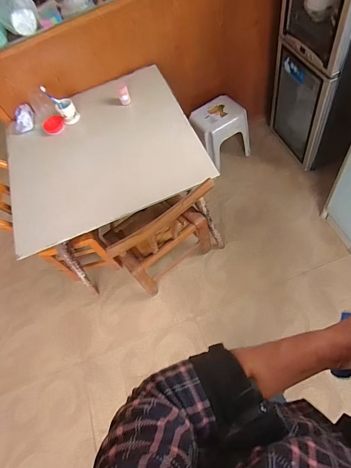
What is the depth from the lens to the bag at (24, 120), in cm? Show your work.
Edge pixels: (24, 103), (24, 133)
Actual size across the view ≈ 13.9 cm
Size in the image = 133 - 103 = 30 px
Focal length ≈ 290 px
Depth = focal length · actual size / size in the image = 290 · 13.9 / 30 = 134.4 cm
